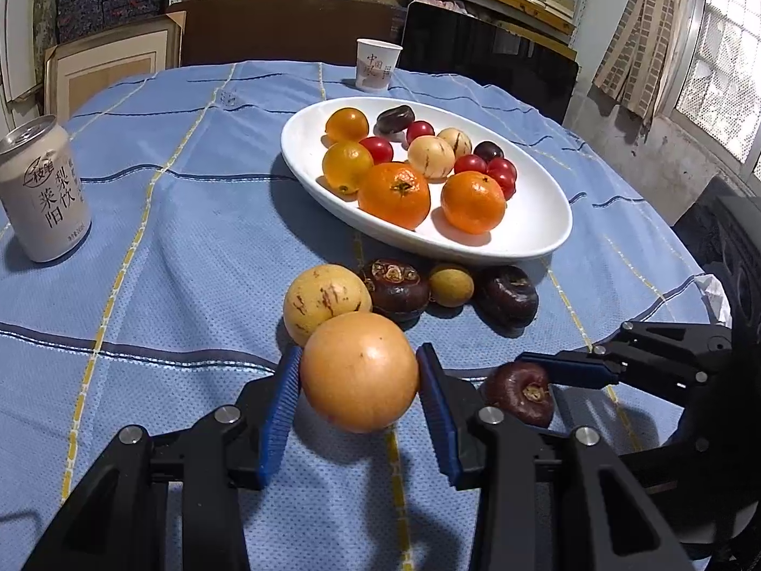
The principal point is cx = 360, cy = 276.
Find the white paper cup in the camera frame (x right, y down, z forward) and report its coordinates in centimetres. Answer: (2.8, -32.3, 42.9)
